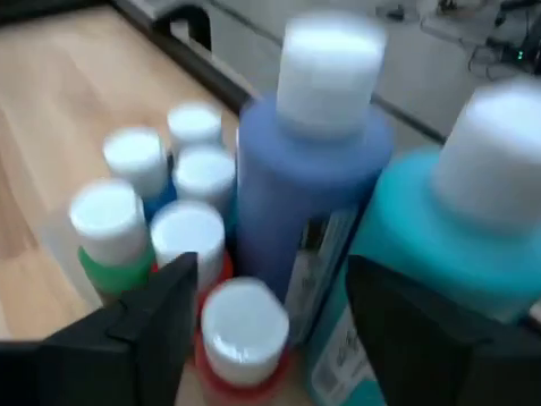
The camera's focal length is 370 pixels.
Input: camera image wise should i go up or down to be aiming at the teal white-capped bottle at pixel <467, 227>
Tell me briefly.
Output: Shift up, then it points at the teal white-capped bottle at pixel <467, 227>.
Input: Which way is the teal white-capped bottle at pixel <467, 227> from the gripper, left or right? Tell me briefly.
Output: Hmm, right.
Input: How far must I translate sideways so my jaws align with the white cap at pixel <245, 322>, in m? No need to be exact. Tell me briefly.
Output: Maybe 0.01 meters to the left.
